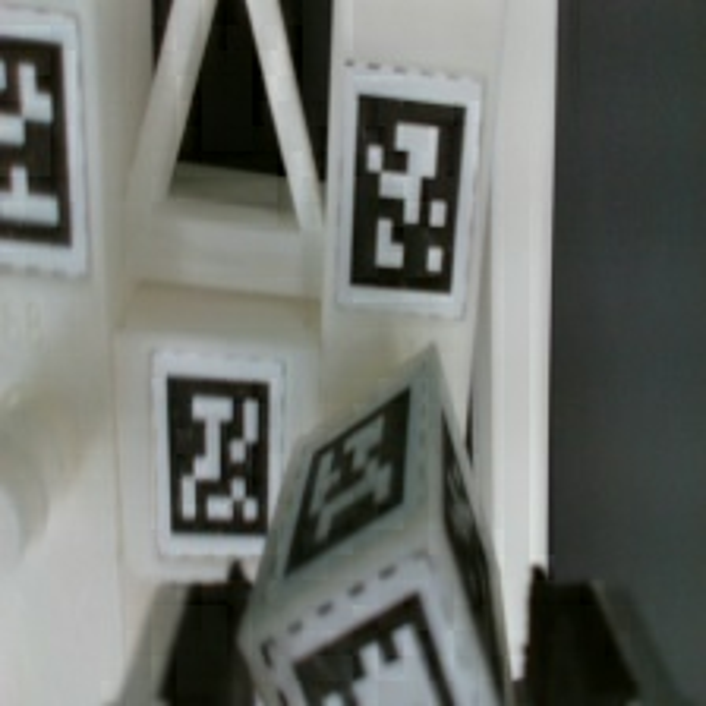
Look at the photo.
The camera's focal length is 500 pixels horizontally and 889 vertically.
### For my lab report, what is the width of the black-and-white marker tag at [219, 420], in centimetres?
2.6 centimetres

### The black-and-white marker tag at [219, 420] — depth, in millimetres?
108 millimetres

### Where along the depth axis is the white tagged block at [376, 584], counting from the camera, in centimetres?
7.5 centimetres

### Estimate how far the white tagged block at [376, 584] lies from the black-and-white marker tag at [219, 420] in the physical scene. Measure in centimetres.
4.8 centimetres

